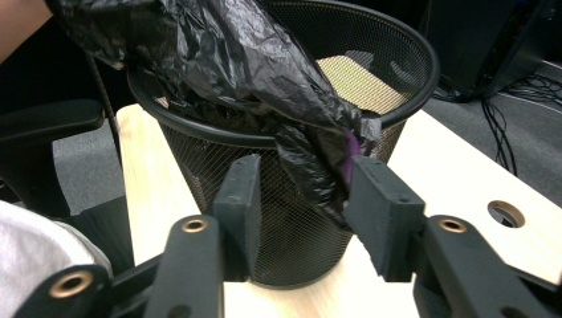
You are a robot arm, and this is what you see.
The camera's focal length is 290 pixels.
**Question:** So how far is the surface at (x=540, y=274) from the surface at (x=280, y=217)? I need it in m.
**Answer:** 0.385 m

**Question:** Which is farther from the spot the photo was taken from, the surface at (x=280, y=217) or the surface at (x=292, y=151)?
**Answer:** the surface at (x=280, y=217)

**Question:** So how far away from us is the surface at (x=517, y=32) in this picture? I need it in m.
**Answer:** 1.491 m

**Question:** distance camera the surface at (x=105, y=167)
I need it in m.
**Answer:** 1.368 m

